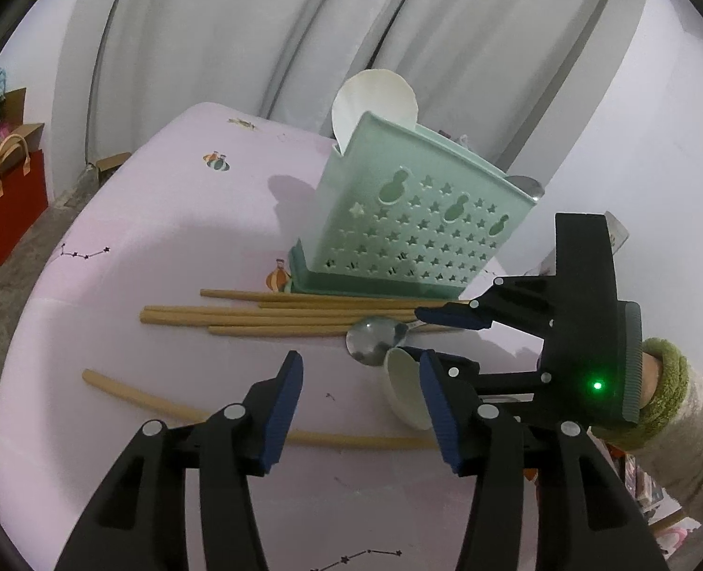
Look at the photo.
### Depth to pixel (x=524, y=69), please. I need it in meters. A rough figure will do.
roughly 0.97 m

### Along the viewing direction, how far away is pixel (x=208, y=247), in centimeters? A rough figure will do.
roughly 21 cm

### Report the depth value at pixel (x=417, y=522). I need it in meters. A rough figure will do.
roughly 0.12 m

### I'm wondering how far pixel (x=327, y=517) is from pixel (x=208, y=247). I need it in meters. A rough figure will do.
roughly 0.20 m

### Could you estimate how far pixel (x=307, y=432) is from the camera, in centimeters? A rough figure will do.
roughly 14 cm

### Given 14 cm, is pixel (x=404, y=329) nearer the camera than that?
no

